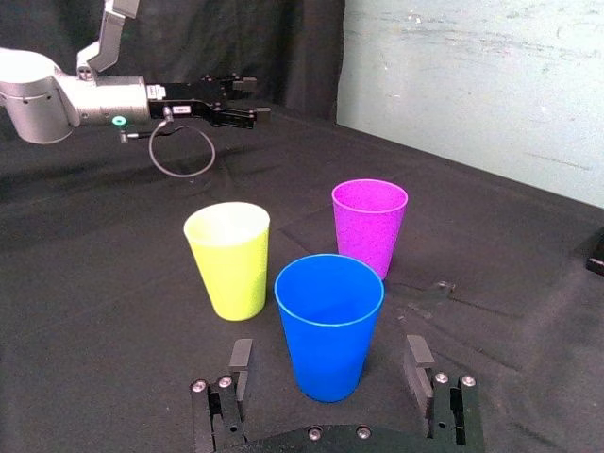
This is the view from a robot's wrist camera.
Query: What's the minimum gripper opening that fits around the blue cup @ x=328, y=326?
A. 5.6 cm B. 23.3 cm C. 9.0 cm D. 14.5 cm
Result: A. 5.6 cm
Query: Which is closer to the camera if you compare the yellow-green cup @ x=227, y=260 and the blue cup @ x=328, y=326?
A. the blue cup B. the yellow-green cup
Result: A. the blue cup
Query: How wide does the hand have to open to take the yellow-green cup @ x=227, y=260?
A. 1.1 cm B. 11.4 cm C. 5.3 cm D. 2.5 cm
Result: C. 5.3 cm
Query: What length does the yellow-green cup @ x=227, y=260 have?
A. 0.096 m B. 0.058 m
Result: A. 0.096 m
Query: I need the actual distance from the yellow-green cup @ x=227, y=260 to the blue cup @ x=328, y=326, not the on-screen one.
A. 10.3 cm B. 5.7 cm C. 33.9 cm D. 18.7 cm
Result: A. 10.3 cm
